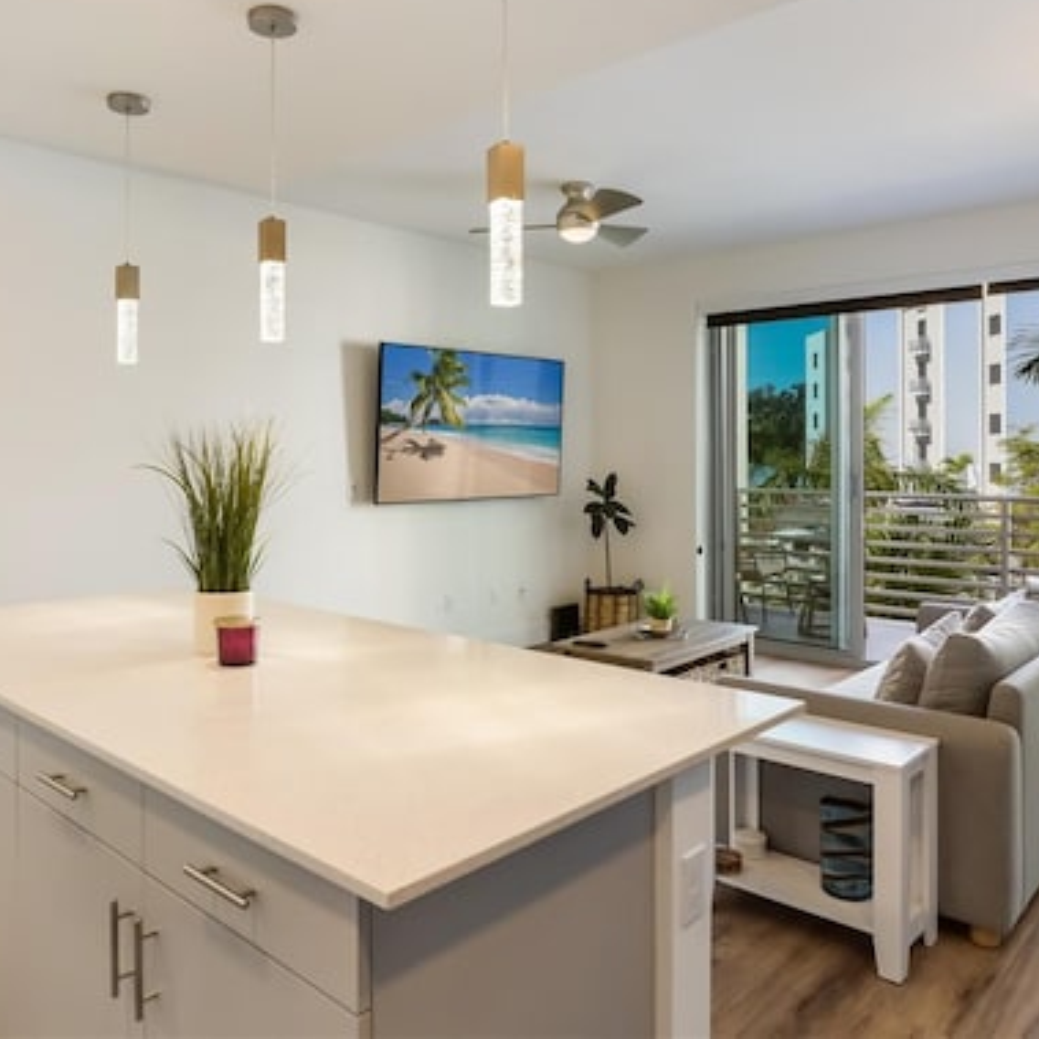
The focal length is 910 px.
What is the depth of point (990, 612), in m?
3.340
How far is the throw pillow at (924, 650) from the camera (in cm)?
284.7
